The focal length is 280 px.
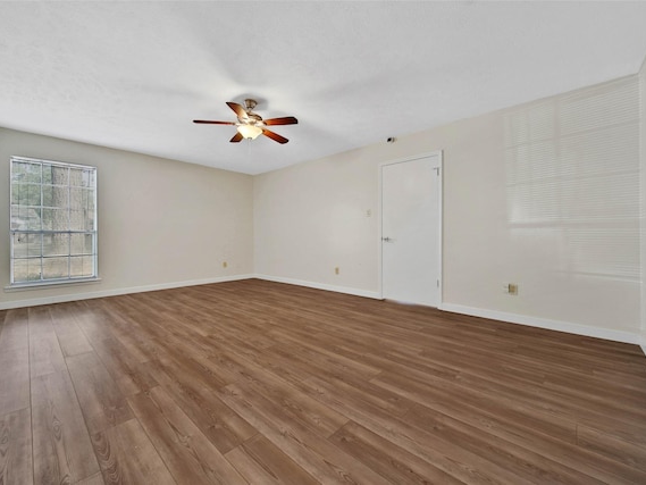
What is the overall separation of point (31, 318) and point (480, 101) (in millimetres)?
5815

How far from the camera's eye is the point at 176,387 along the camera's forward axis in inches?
70.9

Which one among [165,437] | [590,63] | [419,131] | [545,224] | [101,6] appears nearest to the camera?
[165,437]

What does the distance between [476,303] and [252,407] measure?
2.94m

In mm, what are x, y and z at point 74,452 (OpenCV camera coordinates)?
(-1137, 960, 1269)

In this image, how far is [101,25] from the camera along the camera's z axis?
192 cm

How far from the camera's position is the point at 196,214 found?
223 inches

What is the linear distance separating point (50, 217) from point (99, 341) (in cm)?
279

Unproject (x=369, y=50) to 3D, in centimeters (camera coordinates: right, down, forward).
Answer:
(37, -152, 219)

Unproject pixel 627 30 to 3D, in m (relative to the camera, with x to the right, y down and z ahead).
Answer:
(2.20, -1.54, 1.98)

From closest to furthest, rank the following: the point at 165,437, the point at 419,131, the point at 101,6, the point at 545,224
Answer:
the point at 165,437 < the point at 101,6 < the point at 545,224 < the point at 419,131

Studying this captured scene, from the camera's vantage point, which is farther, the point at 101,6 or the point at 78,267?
the point at 78,267

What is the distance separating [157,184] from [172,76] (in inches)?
123

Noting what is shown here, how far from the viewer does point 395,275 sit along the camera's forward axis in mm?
4204

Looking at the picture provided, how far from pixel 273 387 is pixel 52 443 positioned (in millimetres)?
1078

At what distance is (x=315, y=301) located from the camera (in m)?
4.20

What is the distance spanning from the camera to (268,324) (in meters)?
3.12

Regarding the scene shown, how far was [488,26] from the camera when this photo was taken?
1.93 m

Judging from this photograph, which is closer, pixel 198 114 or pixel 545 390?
pixel 545 390

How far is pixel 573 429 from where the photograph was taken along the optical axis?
1.40 meters

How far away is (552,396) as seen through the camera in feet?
5.57

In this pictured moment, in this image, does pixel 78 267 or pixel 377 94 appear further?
pixel 78 267

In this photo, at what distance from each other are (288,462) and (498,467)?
35.4 inches
